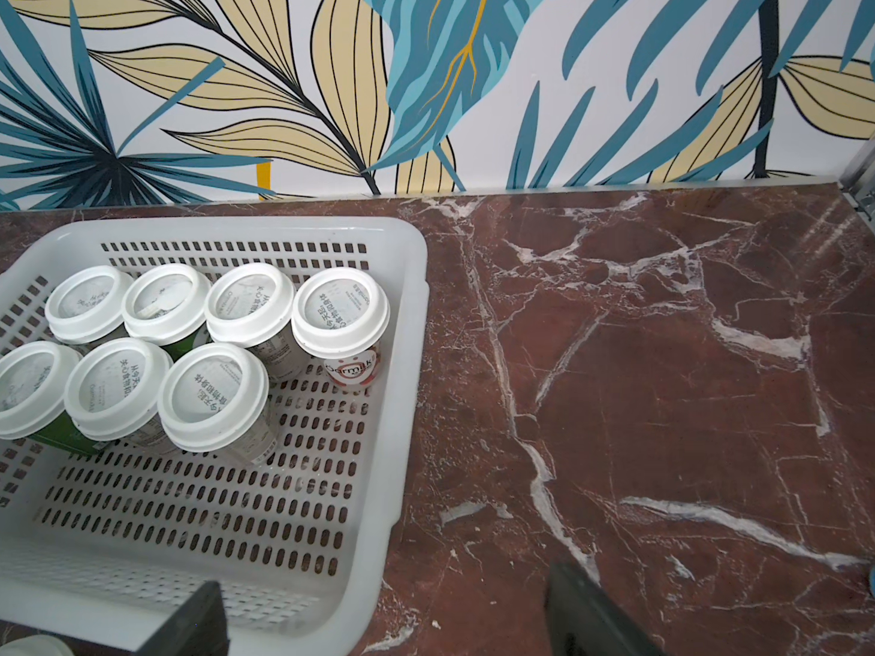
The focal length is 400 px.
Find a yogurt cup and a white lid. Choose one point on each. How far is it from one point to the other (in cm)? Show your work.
Yogurt cup: at (250, 295), depth ≈ 31.6 cm
White lid: at (114, 380), depth ≈ 29.2 cm
Difference in the image plane ≈ 10.9 cm
Depth difference = 31.6 - 29.2 = 2.4 cm
Total distance = √(difference in the image plane² + depth difference²) = √(10.9² + 2.4²) = 11.2 cm
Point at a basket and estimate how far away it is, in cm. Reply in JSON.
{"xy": [86, 543], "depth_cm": 30.1}
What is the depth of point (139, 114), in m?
0.499
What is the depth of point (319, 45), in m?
0.419
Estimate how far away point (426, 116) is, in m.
0.455
